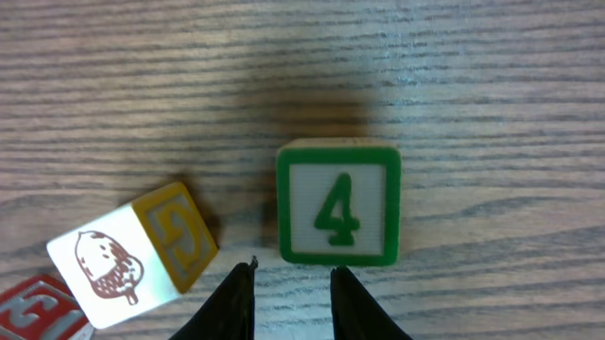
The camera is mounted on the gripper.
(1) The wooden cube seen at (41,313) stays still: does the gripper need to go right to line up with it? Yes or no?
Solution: No
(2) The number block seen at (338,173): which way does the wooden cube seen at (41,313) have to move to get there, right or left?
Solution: Right
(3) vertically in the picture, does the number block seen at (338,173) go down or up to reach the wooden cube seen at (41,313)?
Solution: Down
